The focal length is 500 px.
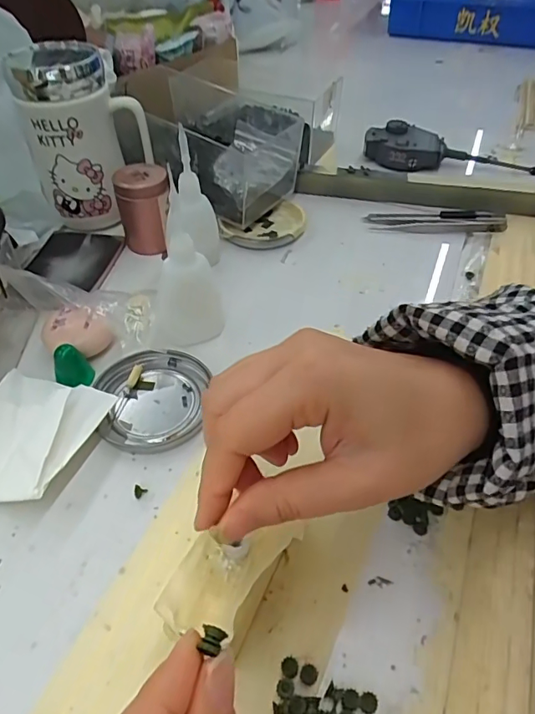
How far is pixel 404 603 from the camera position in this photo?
24.2 cm

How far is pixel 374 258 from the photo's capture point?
1.441ft

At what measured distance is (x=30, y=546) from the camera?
0.260 metres

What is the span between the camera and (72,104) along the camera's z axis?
387mm

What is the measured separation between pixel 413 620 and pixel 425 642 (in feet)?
0.033

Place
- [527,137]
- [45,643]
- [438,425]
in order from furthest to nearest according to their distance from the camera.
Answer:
[527,137], [45,643], [438,425]

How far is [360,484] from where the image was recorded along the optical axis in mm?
190

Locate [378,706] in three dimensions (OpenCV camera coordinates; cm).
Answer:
(4.7, 15.0, 21.2)

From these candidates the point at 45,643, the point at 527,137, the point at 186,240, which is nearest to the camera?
the point at 45,643

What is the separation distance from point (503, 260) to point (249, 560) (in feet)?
1.134

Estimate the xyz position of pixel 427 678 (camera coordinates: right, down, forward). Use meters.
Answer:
(0.071, 0.142, 0.219)

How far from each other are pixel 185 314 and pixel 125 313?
0.045 meters

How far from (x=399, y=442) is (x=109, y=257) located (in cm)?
33.2

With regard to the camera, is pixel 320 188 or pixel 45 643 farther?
pixel 320 188

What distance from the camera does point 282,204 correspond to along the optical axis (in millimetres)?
485

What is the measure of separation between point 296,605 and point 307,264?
0.277 meters

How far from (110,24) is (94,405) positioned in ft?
1.531

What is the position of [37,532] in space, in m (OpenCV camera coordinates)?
(-0.123, 0.094, 0.265)

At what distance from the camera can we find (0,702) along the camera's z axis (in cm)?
21.4

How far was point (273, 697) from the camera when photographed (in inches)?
8.35

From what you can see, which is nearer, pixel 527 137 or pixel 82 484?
pixel 82 484

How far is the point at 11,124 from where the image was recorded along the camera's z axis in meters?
0.428

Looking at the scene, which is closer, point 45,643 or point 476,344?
point 476,344
